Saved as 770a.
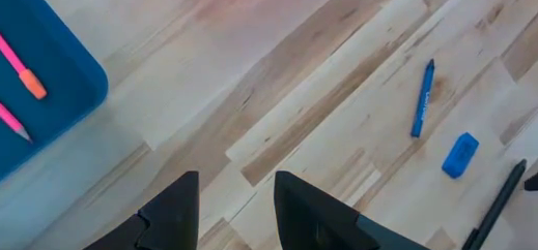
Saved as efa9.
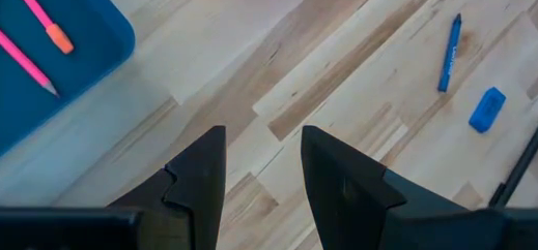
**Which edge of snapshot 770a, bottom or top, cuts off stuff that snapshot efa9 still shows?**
bottom

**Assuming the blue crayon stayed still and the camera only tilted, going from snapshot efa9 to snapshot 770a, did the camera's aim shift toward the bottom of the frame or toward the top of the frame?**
toward the top of the frame

